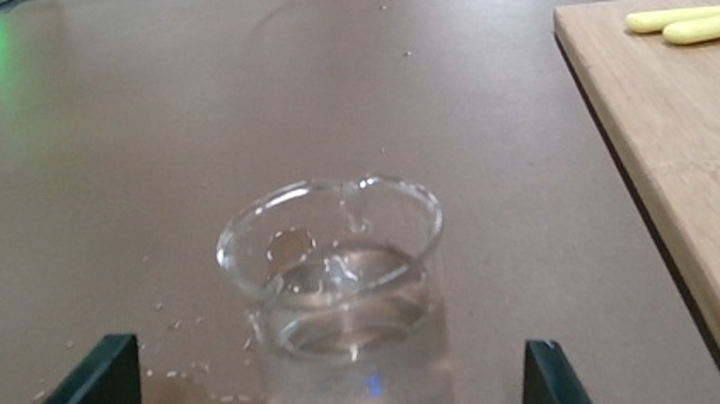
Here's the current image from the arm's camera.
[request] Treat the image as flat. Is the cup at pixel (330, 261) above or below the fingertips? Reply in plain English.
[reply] The cup at pixel (330, 261) appears above the fingertips in the image.
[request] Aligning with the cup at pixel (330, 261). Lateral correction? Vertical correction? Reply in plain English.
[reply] 6 millimetres to the left and 0 millimetres up, roughly.
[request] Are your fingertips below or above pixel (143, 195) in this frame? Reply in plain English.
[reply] In the frame, the fingertips are below pixel (143, 195).
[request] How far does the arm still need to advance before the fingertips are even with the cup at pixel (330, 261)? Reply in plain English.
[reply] Around 66 millimetres to go.
